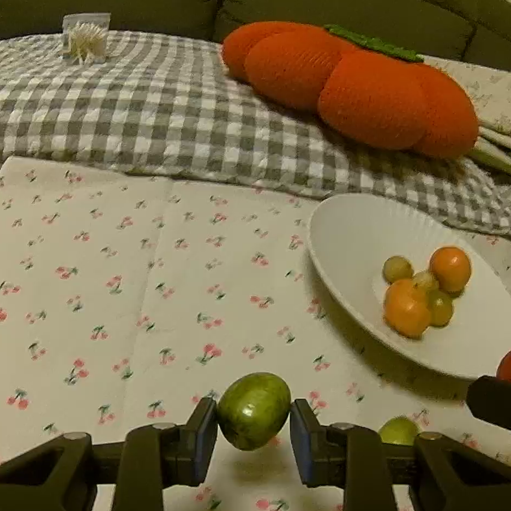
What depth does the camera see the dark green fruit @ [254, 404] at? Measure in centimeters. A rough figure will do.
14 centimeters.
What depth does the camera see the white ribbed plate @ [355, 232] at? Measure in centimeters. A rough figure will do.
35 centimeters.
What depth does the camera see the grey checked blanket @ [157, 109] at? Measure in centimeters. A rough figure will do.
38 centimeters.
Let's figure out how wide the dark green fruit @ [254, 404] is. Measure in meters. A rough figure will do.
0.03 meters.
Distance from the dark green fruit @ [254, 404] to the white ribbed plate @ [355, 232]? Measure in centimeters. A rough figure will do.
25 centimeters.
